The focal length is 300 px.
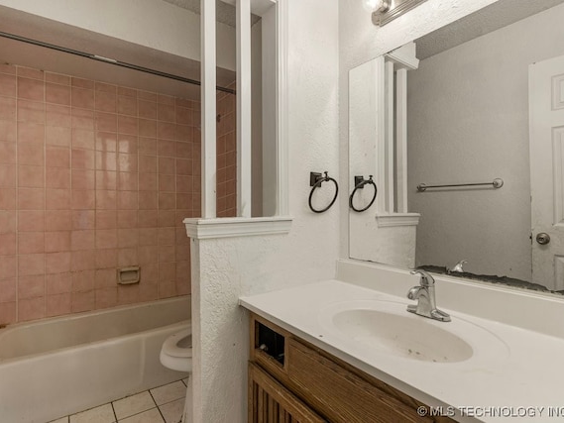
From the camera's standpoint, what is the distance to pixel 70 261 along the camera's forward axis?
7.37 ft

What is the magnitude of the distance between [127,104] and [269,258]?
1964 millimetres

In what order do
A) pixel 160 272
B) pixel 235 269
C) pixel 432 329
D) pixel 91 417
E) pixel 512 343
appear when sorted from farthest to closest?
1. pixel 160 272
2. pixel 91 417
3. pixel 235 269
4. pixel 432 329
5. pixel 512 343

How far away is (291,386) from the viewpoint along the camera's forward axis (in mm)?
956

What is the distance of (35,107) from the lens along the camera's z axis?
6.89ft

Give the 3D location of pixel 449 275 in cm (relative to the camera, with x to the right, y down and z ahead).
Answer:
(60, 23, 109)

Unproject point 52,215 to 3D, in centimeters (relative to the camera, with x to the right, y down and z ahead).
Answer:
(-166, 3, 218)

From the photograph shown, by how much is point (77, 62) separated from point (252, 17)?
48.0 inches

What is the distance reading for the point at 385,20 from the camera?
1280mm

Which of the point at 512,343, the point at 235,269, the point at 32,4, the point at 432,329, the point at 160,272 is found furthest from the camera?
the point at 160,272

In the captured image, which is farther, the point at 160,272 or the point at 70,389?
the point at 160,272

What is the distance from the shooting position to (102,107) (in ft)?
7.66

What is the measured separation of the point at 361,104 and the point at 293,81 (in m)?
0.33

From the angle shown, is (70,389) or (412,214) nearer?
(412,214)

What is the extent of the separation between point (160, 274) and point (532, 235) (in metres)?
2.49

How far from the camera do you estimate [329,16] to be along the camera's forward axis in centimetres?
147

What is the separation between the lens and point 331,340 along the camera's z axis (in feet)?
2.67

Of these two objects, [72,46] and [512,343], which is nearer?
[512,343]

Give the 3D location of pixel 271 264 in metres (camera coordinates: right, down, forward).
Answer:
(-0.05, 0.23, 1.28)

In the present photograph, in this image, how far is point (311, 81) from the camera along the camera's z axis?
4.63 feet

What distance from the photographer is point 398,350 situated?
103 cm

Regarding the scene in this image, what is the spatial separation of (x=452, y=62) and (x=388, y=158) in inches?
16.1

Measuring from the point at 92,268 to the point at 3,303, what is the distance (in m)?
0.54
